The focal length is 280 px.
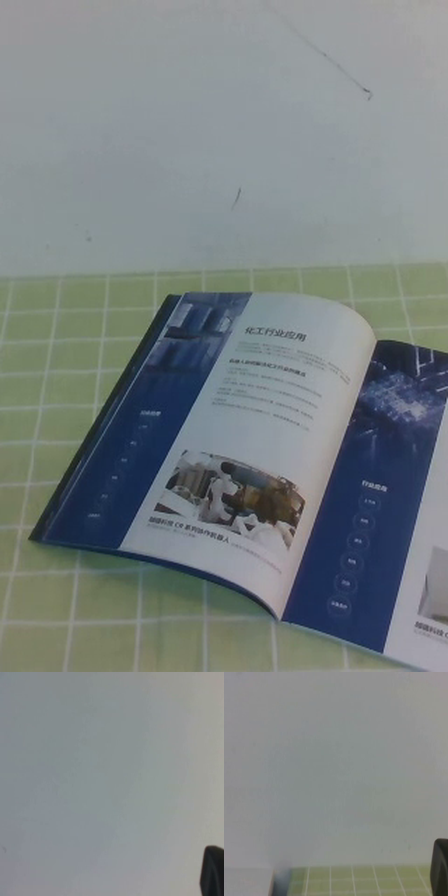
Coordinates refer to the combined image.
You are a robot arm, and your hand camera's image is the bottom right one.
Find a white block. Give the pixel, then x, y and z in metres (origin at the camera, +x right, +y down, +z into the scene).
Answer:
(234, 882), at (-0.222, 0.216, 0.628)

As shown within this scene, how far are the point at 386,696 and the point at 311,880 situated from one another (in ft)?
1.355

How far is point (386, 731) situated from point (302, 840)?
0.982 ft

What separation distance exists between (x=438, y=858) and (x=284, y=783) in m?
0.491

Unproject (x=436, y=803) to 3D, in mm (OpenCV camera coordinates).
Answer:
(218, 43, 606)

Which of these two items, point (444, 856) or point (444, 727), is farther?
point (444, 727)

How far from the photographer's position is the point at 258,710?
1.689 ft

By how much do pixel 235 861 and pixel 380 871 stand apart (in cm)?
33.3

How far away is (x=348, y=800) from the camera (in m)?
0.597

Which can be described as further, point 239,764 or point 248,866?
point 248,866

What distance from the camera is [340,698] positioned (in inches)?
20.04

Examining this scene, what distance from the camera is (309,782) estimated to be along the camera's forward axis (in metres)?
0.575

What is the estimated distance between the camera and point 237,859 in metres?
0.649

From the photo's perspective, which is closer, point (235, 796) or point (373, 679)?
point (373, 679)

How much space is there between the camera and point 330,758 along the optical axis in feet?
1.823

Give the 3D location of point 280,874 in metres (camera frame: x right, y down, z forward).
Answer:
(-0.130, 0.211, 0.664)

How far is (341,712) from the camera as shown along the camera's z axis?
0.519 m

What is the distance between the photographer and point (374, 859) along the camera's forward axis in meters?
0.660
